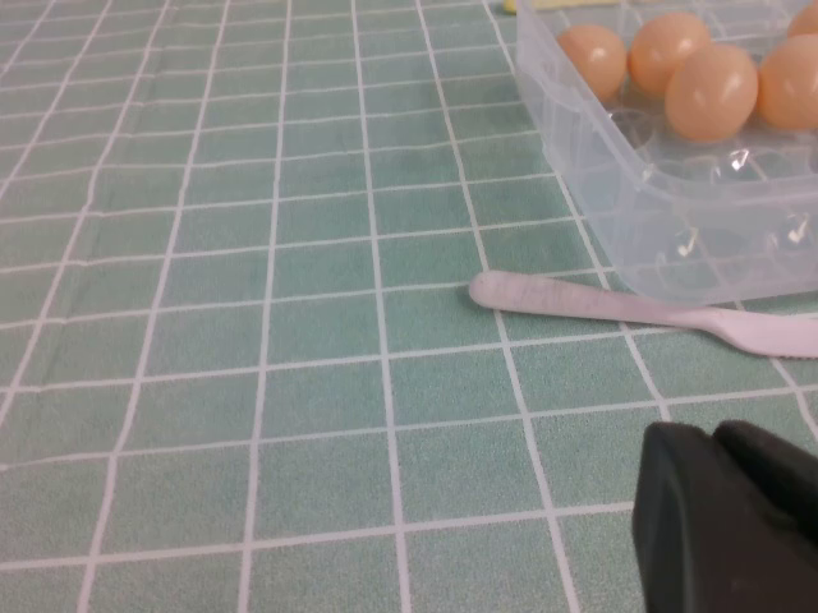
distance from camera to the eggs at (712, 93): 14.9in
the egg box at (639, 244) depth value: 11.6in
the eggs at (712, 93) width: 1.7in
